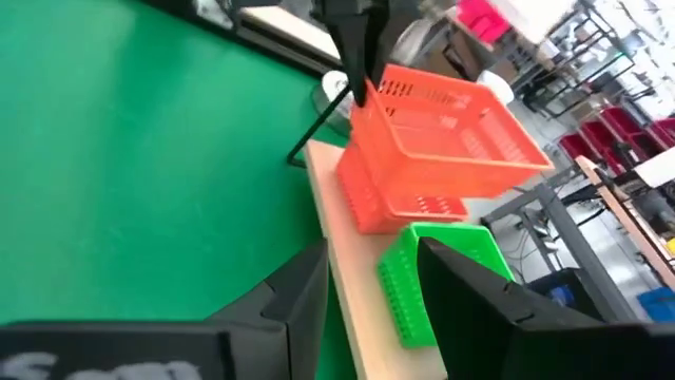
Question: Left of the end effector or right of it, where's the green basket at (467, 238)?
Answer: Right.

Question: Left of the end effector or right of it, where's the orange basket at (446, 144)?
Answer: Right.

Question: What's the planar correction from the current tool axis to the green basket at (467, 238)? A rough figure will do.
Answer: Right 14 cm; down 13 cm.

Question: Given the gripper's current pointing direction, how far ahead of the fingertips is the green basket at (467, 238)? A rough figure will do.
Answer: 25 cm.

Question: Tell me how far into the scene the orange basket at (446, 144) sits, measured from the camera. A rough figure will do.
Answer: 41 cm.

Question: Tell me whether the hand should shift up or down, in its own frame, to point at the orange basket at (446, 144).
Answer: Down.

